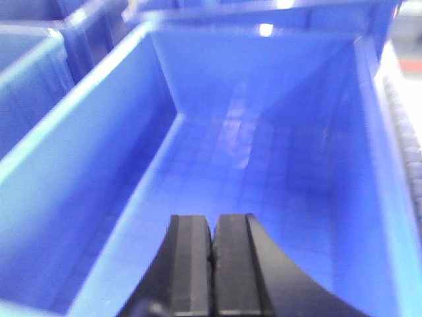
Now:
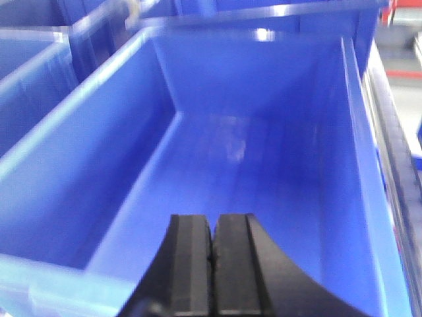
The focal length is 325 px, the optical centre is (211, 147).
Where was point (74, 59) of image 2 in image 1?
[69, 56]
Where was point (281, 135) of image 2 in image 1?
[289, 139]
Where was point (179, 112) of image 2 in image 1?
[179, 115]
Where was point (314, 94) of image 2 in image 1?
[325, 96]
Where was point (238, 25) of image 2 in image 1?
[243, 21]
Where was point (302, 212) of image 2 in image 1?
[312, 227]
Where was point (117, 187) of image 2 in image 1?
[113, 197]
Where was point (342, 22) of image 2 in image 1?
[356, 19]
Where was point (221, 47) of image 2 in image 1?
[225, 45]
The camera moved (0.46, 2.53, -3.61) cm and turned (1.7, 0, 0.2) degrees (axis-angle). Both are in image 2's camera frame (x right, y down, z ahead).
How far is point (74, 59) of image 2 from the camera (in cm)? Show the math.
In image 1: (69, 56)
Lens distortion: small
Corrected for the turn = (69, 56) rotated by (-1.7, 0, -0.2) degrees = (70, 67)
Disparity in y = 67 - 59 = 8 px, too small to triangulate
Estimated depth ≈ 59.9 cm
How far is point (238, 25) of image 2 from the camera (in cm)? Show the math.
In image 1: (243, 21)
Lens distortion: small
Corrected for the turn = (243, 21) rotated by (-1.7, 0, -0.2) degrees = (242, 32)
Disparity in y = 32 - 25 = 7 px, too small to triangulate
Estimated depth ≈ 59.9 cm
